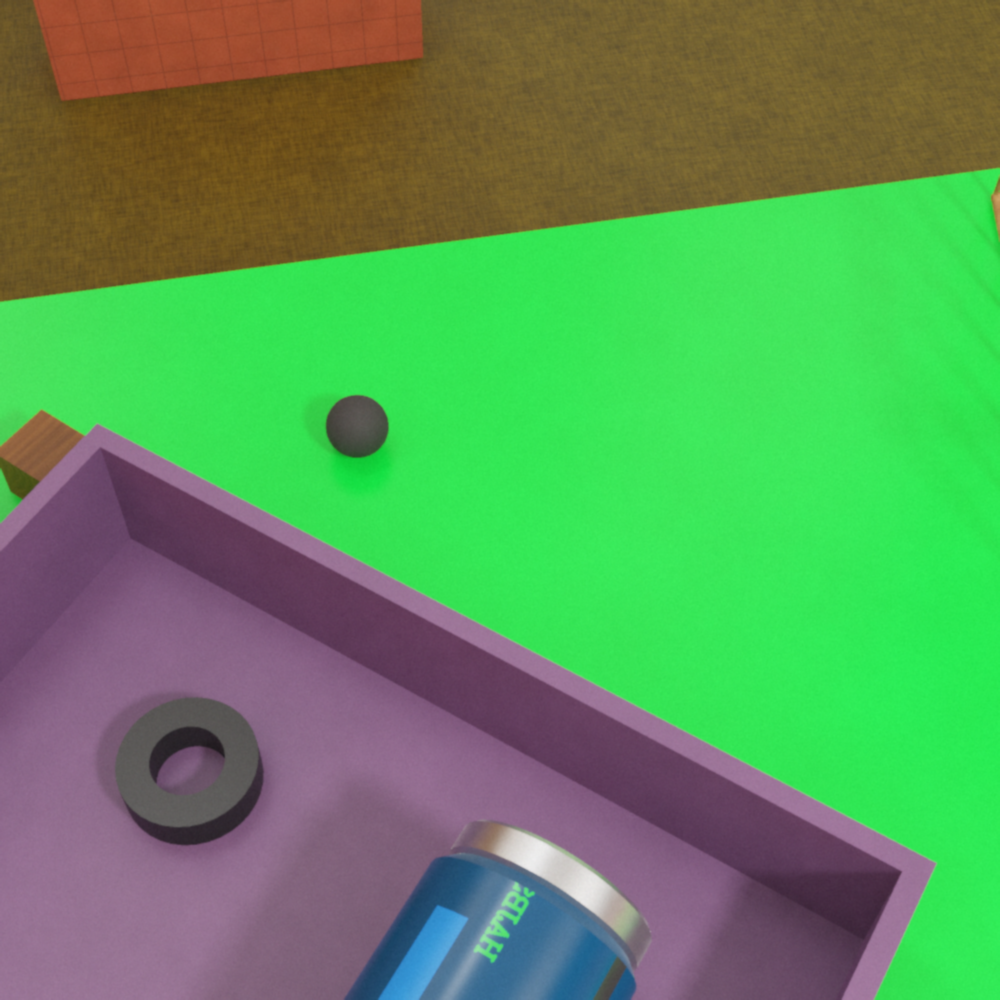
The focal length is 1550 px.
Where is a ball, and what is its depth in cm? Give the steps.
Pixel: (357, 426)
Endpoints: (325, 426), (388, 426)
Size in pixels = 388 - 325 = 63 px
True size: about 3.1 cm
Depth = focal length * true size / size in pixels = 1550 * 3.1 / 63 = 76.3 cm
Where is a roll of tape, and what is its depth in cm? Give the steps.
Pixel: (205, 805)
Endpoints: (121, 794), (258, 748)
Size in pixels = sqrt((258 - 121)^2 + (794 - 748)^2) = 145 px
True size: about 5.9 cm
Depth = focal length * true size / size in pixels = 1550 * 5.9 / 145 = 63.1 cm
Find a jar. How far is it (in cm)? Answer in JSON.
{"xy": [508, 927], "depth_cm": 52.5}
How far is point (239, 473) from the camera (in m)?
0.772
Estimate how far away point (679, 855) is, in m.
0.653
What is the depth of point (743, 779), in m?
0.595
